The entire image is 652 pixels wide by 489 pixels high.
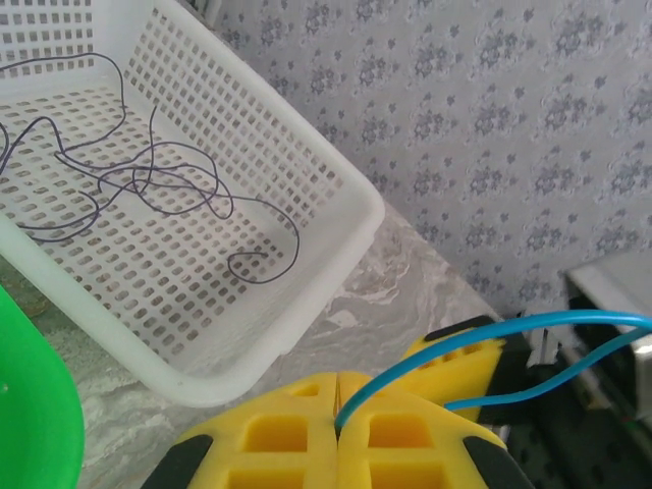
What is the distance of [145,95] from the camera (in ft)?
1.35

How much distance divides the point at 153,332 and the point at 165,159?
18.2 centimetres

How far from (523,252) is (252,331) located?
0.47 metres

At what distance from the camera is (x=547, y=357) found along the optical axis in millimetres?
190

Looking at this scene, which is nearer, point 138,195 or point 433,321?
point 138,195

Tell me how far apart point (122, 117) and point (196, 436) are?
1.344ft

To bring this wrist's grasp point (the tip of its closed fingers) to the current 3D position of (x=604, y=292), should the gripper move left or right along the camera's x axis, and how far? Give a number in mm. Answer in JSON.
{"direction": "right", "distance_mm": 88}

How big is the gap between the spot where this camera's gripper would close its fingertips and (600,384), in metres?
0.12

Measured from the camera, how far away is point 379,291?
1.512 ft

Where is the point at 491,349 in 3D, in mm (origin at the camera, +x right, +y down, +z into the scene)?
(75, 49, 186)

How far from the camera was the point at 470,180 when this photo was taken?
1.925ft

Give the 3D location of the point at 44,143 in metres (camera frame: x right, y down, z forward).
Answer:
(-0.240, -0.085, 0.331)

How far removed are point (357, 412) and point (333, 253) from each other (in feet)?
0.79

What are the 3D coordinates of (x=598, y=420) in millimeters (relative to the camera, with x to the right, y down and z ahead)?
(104, 68, 153)

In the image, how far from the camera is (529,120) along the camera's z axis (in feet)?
1.69

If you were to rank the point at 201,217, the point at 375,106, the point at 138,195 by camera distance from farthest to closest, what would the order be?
the point at 375,106 > the point at 201,217 > the point at 138,195

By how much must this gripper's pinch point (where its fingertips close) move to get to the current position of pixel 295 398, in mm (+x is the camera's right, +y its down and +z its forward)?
(-8, -6, -16)

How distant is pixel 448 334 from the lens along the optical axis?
0.20 metres

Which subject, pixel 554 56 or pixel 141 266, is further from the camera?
pixel 554 56

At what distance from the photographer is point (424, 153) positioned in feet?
1.98

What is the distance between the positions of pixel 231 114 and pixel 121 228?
0.506 feet

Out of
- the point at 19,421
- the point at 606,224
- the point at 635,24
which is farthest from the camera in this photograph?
the point at 606,224

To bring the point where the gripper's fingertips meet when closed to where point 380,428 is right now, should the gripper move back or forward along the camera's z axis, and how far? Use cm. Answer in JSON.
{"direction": "back", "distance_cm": 2.2}

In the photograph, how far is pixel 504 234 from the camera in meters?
0.59

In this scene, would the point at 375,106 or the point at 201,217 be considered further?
the point at 375,106

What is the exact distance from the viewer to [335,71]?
0.61 m

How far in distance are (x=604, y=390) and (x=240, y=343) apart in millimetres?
190
